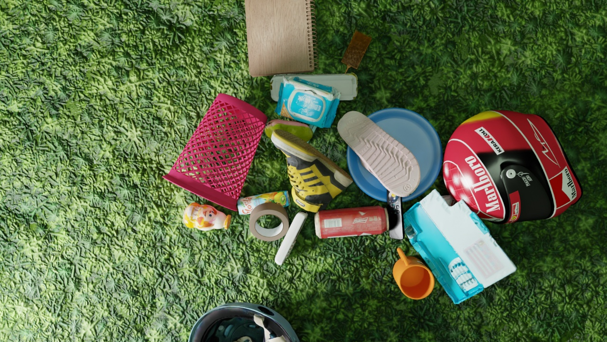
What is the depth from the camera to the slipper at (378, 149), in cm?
99.9
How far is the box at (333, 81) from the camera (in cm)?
104.5
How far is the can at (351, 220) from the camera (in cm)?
102.7
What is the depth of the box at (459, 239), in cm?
94.5
